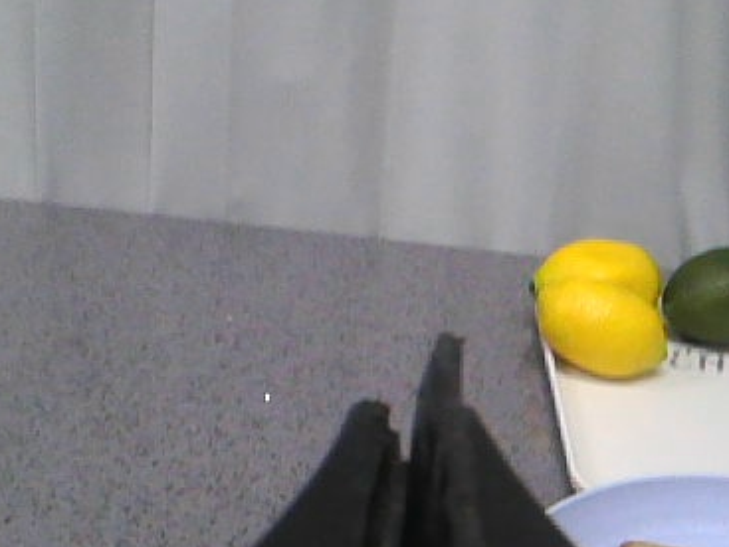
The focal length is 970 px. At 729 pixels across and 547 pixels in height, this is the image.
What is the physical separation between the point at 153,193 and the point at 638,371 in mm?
408

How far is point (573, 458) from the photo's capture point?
474mm

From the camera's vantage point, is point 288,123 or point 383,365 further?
point 288,123

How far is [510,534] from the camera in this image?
0.088 metres

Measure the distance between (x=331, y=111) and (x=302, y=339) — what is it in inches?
8.55

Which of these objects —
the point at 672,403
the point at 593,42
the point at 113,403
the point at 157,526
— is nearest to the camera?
the point at 157,526

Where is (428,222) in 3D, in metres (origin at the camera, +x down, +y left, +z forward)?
(-0.041, -0.052, 0.777)

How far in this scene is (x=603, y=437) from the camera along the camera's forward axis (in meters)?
0.518

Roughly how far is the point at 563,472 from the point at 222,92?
1.326 feet

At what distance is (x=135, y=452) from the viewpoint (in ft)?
1.567

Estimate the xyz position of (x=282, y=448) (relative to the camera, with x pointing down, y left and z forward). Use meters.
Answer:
(0.087, 0.041, 0.490)

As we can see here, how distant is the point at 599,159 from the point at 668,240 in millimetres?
91

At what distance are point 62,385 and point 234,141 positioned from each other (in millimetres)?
283

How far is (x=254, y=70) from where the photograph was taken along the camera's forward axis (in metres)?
0.732

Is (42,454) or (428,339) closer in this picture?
(42,454)

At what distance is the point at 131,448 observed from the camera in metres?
0.481

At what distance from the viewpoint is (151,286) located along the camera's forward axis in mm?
660

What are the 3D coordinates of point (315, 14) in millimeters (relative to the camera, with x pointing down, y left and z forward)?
(-190, 35, 714)

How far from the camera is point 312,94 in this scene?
739 millimetres

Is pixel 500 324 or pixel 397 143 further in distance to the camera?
pixel 397 143

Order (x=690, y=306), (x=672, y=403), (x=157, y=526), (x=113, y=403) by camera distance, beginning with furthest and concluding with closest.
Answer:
(x=690, y=306)
(x=672, y=403)
(x=113, y=403)
(x=157, y=526)

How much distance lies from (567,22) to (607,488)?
15.76 inches

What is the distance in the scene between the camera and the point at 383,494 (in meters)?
0.105
